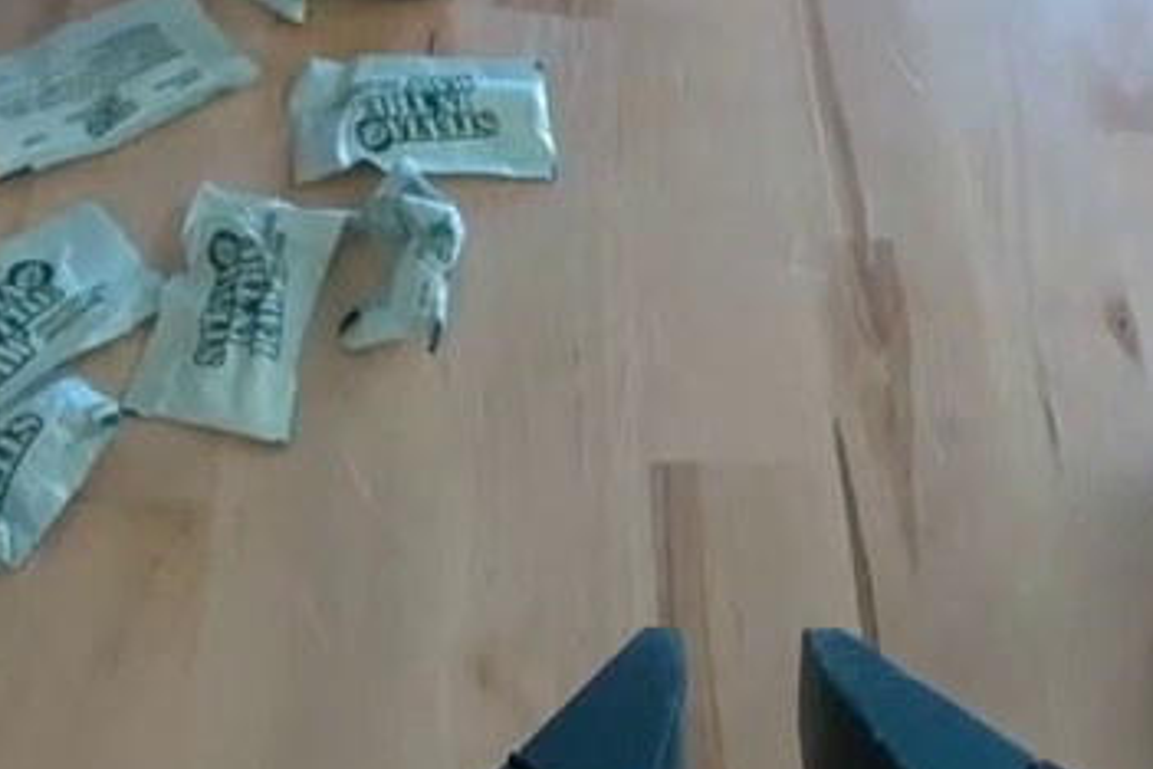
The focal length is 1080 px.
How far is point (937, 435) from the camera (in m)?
0.249
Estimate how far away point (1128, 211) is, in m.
0.292
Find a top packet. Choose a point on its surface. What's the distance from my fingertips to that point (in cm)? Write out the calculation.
Where the fingertips would meet: at (766, 686), depth ≈ 10.9 cm
Top packet: at (448, 113), depth ≈ 25.2 cm
Forward = object depth - fingertip depth = 25.2 - 10.9 = 14.3 cm
Right of the fingertips ≈ -6.1 cm
Down from the fingertips ≈ -11.0 cm
Total distance = √(forward² + right² + down²) = √(14.3² + (-6.1)² + (-11.0)²) = 19.0 cm
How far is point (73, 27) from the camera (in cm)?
24.1
